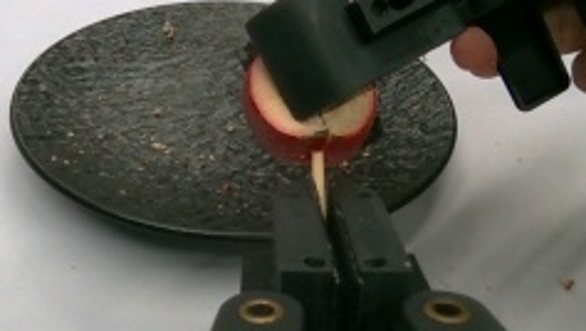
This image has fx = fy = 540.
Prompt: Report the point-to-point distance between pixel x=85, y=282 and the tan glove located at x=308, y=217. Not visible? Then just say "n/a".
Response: n/a

Prompt: Please determine how far apart pixel x=208, y=67 and pixel x=161, y=117 are.
Response: Close to 0.054 m.

Prompt: Pick the nearer of pixel x=110, y=53 and the black plate located at x=139, y=132. Not visible? Then just say "n/a".
Response: The nearer one is the black plate located at x=139, y=132.

